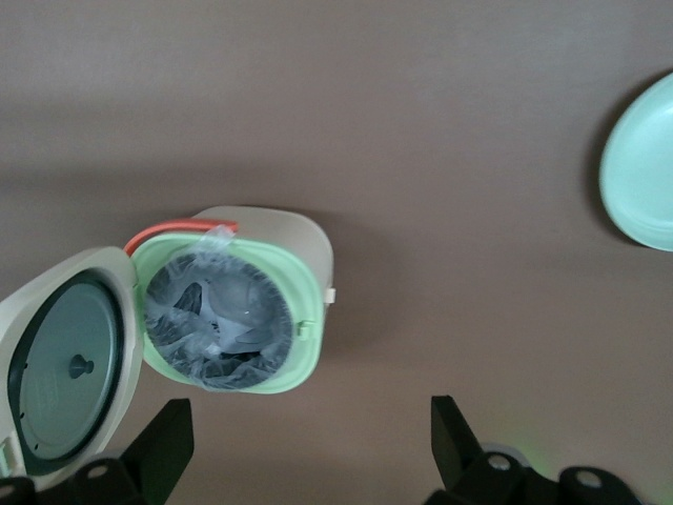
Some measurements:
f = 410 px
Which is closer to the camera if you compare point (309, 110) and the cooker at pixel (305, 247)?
The cooker at pixel (305, 247)
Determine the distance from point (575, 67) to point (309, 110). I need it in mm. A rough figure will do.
About 287 millimetres
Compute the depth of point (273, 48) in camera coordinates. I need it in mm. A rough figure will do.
About 447 millimetres
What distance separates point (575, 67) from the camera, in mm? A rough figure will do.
About 421 millimetres
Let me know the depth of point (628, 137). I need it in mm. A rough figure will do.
About 423 millimetres
